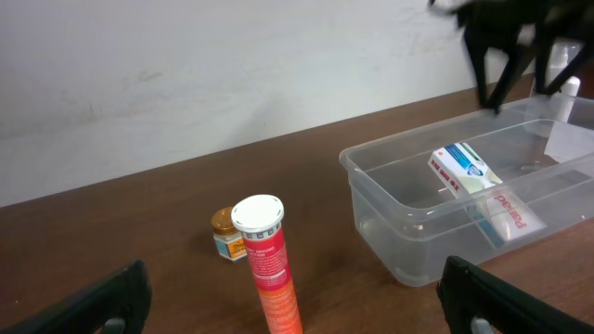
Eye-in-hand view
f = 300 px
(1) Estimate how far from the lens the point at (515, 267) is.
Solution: About 28.8 centimetres
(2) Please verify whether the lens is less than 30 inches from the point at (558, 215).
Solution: Yes
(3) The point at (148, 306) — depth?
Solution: About 9.5 centimetres
